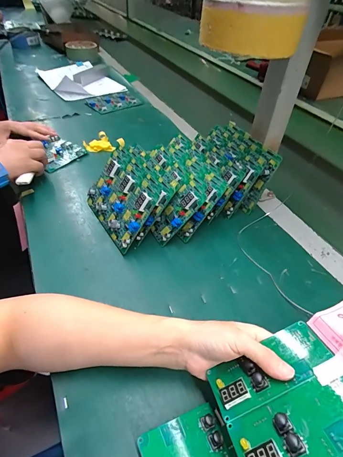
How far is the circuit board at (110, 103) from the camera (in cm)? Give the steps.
Edge pixels: (89, 107), (138, 98)
Actual size ≈ 14.5 cm
Size in pixels = √((138 - 89)² + (107 - 98)²) = 50 px
Focal length ≈ 290 px
Depth = focal length × actual size / size in pixels = 290 × 14.5 / 50 = 84.1 cm
